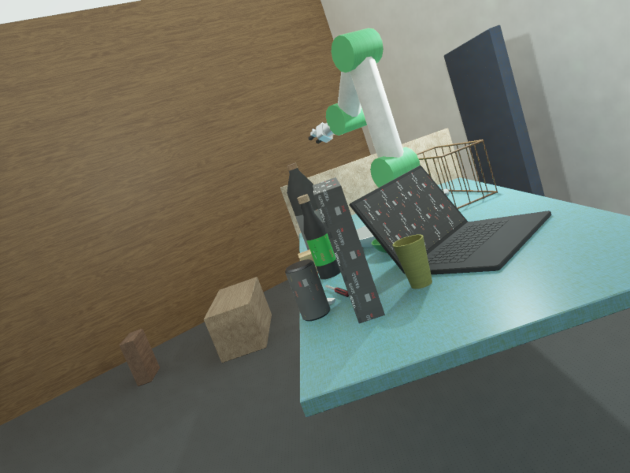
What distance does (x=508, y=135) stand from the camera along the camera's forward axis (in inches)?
103.99

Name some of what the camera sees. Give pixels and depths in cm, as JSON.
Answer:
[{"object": "bottle", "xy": [318, 241], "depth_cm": 133.5}, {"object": "cup", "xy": [414, 260], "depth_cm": 103.3}, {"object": "can", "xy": [308, 290], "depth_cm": 106.9}, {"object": "box", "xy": [348, 250], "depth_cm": 95.4}]

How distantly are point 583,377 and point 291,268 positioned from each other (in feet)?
4.233

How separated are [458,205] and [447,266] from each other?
621 millimetres

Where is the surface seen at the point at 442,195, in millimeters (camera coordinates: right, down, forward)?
(351, -114, 1383)

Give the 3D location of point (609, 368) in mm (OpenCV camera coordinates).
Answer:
(1041, 466, 1770)

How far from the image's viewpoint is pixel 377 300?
3.196 ft

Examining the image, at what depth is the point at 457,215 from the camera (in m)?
1.369

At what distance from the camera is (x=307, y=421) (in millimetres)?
2115

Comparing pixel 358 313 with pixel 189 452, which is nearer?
pixel 358 313

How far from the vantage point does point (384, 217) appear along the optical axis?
121.5cm

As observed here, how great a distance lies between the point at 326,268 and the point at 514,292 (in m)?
0.569

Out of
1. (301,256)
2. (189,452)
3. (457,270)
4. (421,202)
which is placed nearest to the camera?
(457,270)

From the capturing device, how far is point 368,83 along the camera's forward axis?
154.2 cm

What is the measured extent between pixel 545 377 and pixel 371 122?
113.7 centimetres

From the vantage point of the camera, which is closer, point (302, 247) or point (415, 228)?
point (415, 228)

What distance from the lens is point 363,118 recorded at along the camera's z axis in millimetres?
1796

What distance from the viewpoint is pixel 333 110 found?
1777 millimetres
